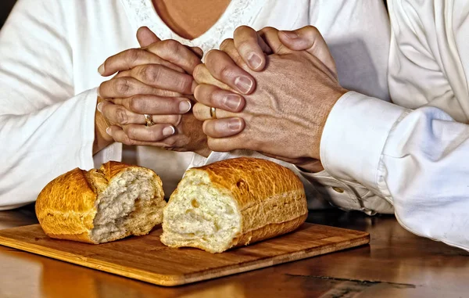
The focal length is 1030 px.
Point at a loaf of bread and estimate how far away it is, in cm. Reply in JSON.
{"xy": [233, 206], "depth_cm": 91.3}
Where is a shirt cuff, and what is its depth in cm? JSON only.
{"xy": [357, 138], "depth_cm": 95.5}
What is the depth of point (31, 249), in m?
0.94
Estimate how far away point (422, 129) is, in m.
0.92
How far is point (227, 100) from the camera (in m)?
1.03
